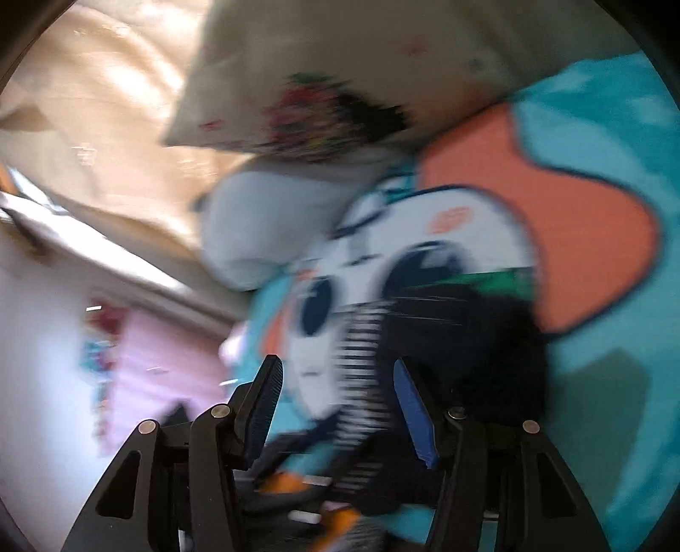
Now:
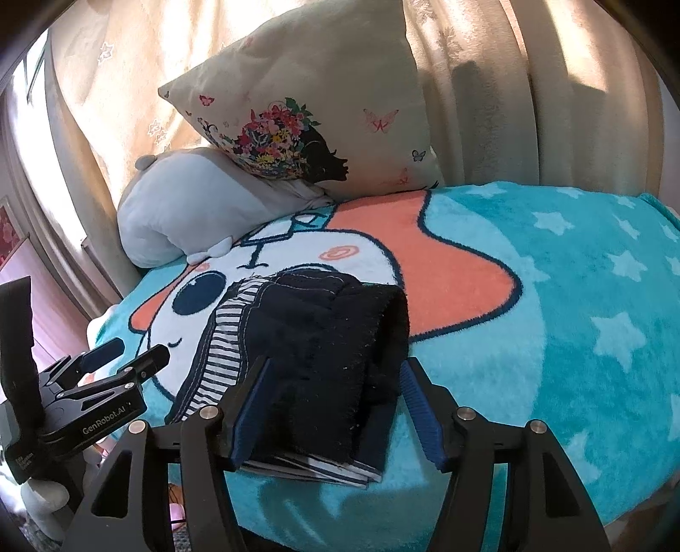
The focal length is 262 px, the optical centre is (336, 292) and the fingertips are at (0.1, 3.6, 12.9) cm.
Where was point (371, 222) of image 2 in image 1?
[467, 167]
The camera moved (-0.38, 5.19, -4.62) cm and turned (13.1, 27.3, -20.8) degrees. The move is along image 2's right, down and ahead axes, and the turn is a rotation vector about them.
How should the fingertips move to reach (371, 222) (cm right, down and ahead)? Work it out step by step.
Match in image 1: (467, 167)
Lens distortion: too large to triangulate
Estimated depth ≈ 30.9 cm
Right of the camera ≈ 4.3 cm
Down from the camera ≈ -8.5 cm
From the fingertips = (right, down, depth) - fingertips = (4.3, -8.5, 30.9) - (0.1, 3.6, 12.9) = (4.2, -12.1, 18.0) cm
Between the fingers? no
